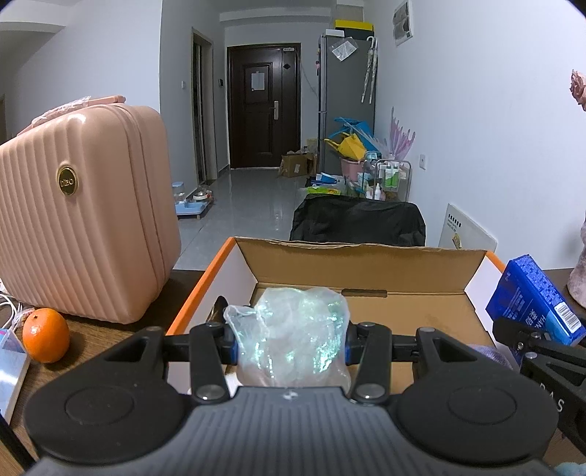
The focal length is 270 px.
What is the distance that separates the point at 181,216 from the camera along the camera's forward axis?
2.602 metres

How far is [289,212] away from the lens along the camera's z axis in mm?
2729

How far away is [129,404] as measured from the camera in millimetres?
47

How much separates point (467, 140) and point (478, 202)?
0.975 ft

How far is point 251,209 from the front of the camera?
2779 mm

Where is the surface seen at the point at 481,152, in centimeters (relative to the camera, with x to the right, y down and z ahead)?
(79.3, -38.7, 89.5)

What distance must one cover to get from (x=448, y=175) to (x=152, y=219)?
1375 millimetres

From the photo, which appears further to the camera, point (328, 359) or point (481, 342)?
point (481, 342)

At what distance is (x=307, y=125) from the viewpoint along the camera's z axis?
13.781 ft

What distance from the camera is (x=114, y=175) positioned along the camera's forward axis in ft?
0.657

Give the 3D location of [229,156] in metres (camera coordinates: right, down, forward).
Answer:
(-1.069, -1.528, 4.458)

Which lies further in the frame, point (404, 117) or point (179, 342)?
point (404, 117)

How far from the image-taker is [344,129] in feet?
8.070

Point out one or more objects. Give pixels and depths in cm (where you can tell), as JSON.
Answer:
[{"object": "open cardboard box", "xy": [366, 264], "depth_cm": 32.1}, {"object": "crumpled clear plastic bag", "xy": [293, 337]}]

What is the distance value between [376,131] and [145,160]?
2611mm

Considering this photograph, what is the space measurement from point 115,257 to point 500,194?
3.724ft

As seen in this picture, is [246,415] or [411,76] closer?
[246,415]

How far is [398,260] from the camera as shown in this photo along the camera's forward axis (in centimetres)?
31.3
